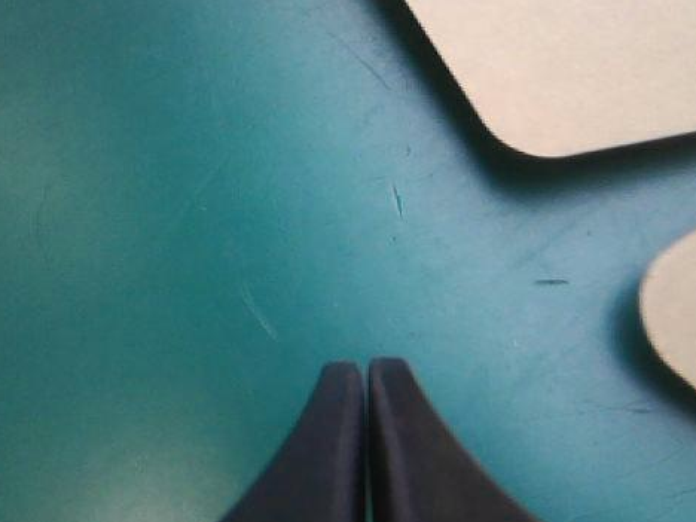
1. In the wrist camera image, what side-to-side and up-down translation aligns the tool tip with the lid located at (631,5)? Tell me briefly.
3.4 in to the right and 2.1 in up, roughly.
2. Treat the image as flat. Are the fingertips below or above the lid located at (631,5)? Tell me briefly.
The fingertips appear below the lid located at (631,5) in the image.
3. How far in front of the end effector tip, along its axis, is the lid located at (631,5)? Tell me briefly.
5.6 in along the approach axis.
